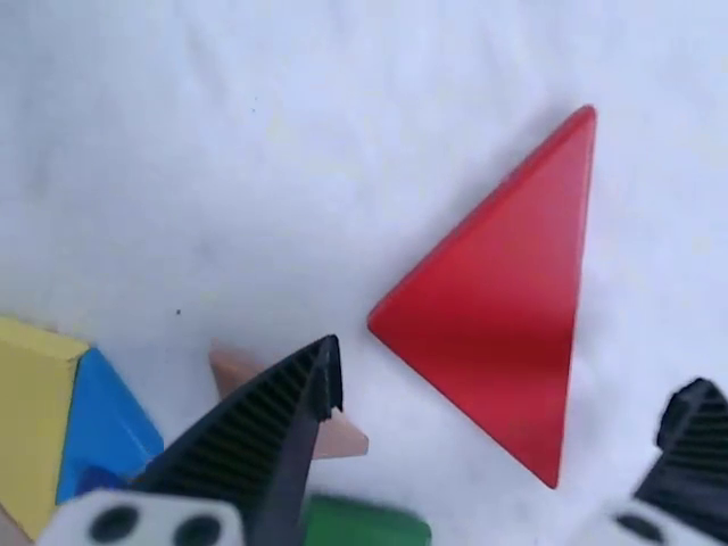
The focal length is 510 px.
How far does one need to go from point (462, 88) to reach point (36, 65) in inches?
3.72

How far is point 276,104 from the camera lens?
0.113 m

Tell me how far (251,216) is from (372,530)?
91mm

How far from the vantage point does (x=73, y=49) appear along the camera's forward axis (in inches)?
4.44

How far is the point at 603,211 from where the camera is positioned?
11.6cm

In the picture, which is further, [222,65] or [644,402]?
[644,402]

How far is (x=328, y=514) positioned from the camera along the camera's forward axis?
0.141 metres

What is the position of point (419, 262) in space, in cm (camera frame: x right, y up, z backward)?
(1.0, 0.3, -12.3)

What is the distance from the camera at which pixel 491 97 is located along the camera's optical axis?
0.360 ft

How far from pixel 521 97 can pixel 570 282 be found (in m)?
0.041

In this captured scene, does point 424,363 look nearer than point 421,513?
Yes

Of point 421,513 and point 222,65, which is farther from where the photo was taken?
point 421,513

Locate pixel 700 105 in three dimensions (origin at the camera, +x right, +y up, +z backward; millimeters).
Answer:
(67, 35, -107)

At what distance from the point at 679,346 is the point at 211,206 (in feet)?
0.388

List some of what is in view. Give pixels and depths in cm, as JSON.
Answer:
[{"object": "red triangle", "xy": [501, 320], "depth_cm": 11.5}]

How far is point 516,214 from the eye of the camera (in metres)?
0.105

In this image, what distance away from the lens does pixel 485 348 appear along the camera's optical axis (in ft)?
0.388

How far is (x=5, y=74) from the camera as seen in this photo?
115 millimetres
